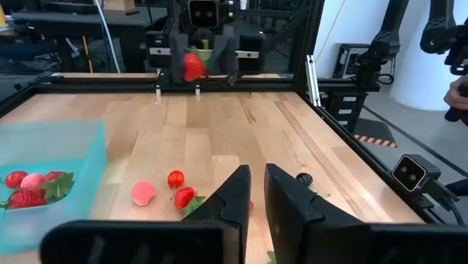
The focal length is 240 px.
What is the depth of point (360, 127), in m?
2.351
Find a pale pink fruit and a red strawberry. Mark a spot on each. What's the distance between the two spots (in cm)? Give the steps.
Pale pink fruit: pixel (143, 188), depth ≈ 31.6 cm
Red strawberry: pixel (194, 65), depth ≈ 29.8 cm
Gap in the image plane ≈ 17.3 cm
Depth gap = 31.6 - 29.8 = 1.8 cm
Distance = √(gap in the image plane² + depth gap²) = √(17.3² + 1.8²) = 17.4 cm
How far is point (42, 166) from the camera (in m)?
0.373
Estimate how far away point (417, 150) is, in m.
2.037
